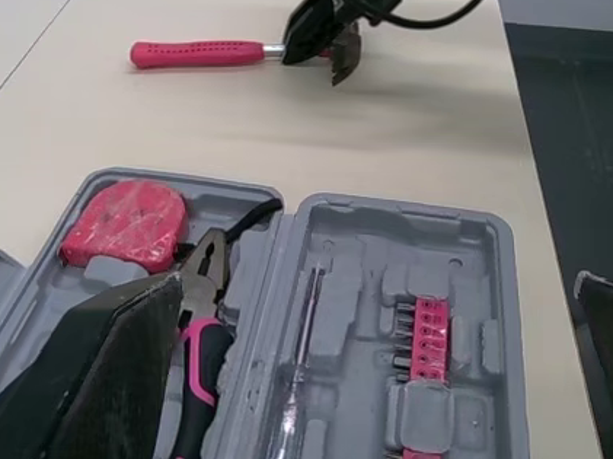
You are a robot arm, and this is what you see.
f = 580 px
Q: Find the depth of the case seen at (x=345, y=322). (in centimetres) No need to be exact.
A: 28
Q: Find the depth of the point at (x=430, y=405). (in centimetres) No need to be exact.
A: 25
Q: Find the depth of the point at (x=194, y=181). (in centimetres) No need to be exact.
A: 34
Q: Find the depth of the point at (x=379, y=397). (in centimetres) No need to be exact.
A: 26
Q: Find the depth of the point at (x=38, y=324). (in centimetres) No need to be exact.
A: 29
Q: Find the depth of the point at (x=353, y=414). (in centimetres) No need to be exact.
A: 26
